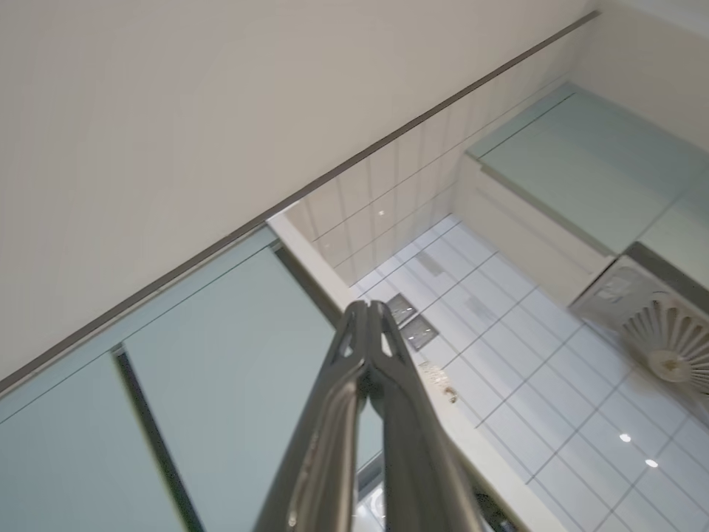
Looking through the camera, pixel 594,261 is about 969 mm away.
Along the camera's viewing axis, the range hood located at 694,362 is 886 mm out.
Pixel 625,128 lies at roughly 1090 mm from the camera.
